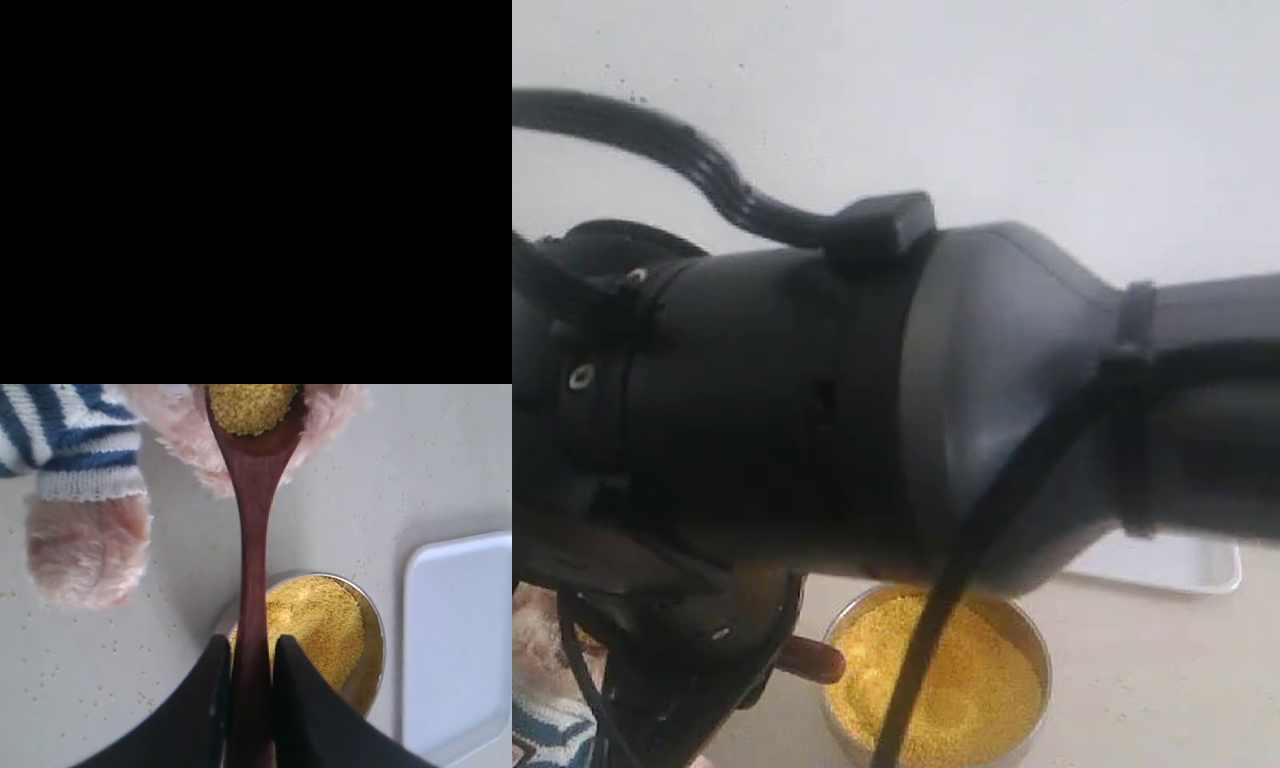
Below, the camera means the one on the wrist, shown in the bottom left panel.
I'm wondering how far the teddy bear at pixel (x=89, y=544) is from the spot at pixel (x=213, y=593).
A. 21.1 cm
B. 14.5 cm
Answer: B. 14.5 cm
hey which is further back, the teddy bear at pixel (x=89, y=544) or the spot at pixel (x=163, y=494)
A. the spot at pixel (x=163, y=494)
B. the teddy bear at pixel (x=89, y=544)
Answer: A. the spot at pixel (x=163, y=494)
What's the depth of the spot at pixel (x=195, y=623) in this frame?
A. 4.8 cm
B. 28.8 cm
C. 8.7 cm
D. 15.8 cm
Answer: B. 28.8 cm
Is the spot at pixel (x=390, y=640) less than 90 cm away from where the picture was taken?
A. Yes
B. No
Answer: A. Yes
